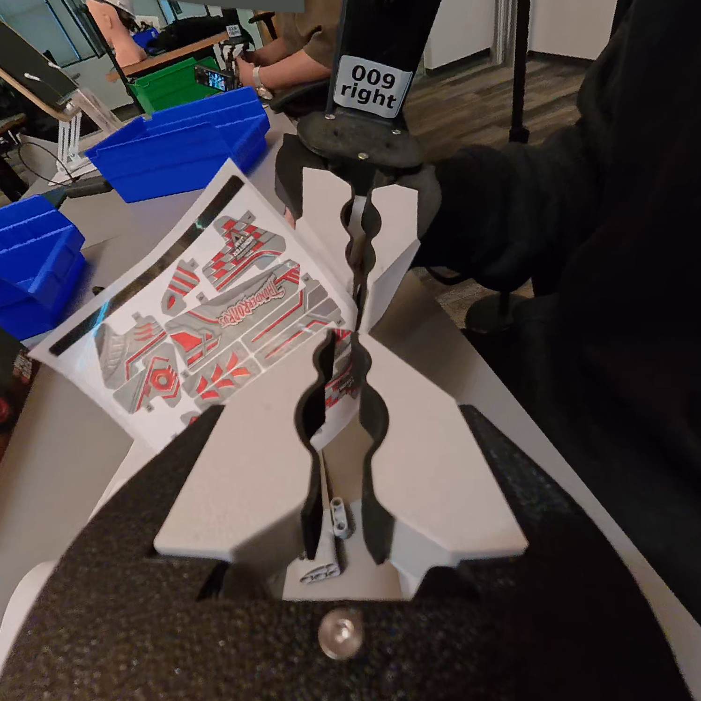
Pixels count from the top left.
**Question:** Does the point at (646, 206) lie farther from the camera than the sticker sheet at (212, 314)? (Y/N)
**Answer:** Y.

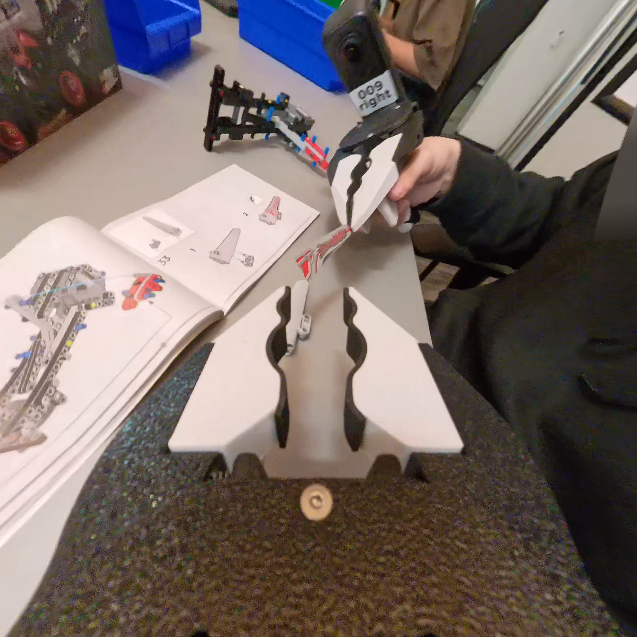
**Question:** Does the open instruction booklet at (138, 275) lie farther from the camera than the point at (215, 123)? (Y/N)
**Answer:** N.

